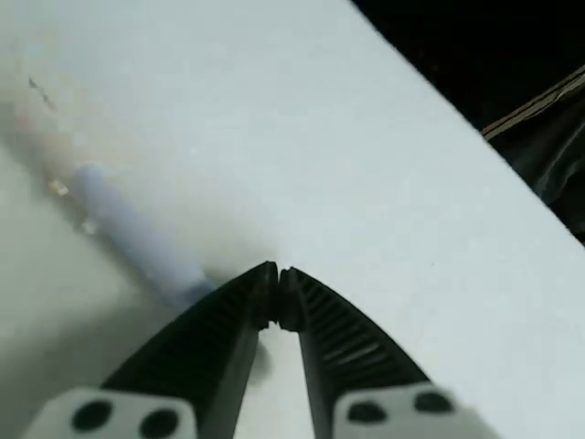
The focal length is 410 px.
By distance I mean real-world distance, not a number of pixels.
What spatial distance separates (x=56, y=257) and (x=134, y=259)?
0.97 inches

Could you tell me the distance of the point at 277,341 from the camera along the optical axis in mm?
164

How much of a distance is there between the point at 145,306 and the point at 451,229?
152mm

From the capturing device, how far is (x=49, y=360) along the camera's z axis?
130 mm

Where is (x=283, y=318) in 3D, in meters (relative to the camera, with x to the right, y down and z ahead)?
(-0.006, 0.033, 0.137)

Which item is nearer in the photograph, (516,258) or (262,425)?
(262,425)

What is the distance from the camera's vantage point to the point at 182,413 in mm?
78

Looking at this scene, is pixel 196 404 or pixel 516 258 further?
pixel 516 258

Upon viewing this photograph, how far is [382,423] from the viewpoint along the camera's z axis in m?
0.076

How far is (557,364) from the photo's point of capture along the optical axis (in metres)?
0.221

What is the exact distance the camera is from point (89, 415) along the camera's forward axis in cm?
7.8

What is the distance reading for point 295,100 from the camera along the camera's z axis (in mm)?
193

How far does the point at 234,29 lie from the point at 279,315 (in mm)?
131

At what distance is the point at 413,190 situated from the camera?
0.210m

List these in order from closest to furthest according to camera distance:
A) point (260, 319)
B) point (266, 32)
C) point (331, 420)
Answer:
1. point (331, 420)
2. point (260, 319)
3. point (266, 32)

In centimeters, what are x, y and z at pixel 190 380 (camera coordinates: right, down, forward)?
(-2.4, 3.5, 9.0)

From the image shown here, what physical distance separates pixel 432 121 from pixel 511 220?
7.3 centimetres

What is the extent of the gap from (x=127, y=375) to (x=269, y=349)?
78 millimetres

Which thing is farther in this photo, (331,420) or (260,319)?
(260,319)

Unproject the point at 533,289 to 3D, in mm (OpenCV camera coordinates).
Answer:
(128, 38, 228)

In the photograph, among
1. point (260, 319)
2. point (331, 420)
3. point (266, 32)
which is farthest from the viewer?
point (266, 32)

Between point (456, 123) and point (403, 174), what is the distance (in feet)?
0.187

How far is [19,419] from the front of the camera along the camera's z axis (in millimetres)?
124
